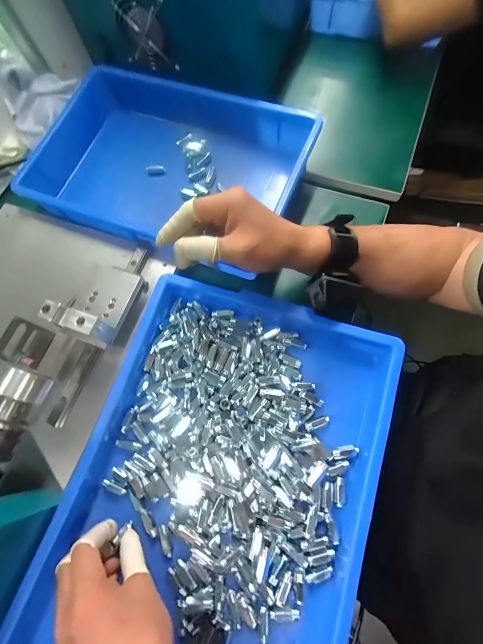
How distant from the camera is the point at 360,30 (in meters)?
0.520

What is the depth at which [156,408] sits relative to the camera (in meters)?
0.368

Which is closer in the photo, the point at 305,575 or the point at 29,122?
the point at 305,575

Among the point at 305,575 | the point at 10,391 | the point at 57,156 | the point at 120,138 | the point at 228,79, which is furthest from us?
the point at 228,79

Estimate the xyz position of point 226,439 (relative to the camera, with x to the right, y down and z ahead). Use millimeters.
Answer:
(-17, 127, 343)

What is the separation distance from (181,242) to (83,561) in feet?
0.947

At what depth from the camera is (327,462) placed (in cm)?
33.9

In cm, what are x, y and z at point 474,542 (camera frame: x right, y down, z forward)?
(17.6, 16.7, 24.0)

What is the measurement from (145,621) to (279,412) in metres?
0.212

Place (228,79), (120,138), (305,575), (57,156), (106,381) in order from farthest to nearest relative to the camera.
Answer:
(228,79) > (120,138) > (57,156) > (106,381) > (305,575)

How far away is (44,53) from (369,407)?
695 mm

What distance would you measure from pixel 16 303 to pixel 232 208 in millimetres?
311

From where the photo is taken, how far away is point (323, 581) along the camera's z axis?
0.308 metres

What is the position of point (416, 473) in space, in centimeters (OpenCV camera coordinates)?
(19.4, 16.7, 35.0)

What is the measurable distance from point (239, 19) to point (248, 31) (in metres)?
0.033

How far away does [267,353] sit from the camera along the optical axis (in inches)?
14.98

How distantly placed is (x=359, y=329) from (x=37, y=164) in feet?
1.594

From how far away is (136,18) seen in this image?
438 millimetres

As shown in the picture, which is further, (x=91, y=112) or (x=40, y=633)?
(x=91, y=112)

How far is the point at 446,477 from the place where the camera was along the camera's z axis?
11.57 inches

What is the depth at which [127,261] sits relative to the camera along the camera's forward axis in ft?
1.382

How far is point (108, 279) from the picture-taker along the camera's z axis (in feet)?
1.232

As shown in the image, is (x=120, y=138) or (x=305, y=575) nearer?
(x=305, y=575)
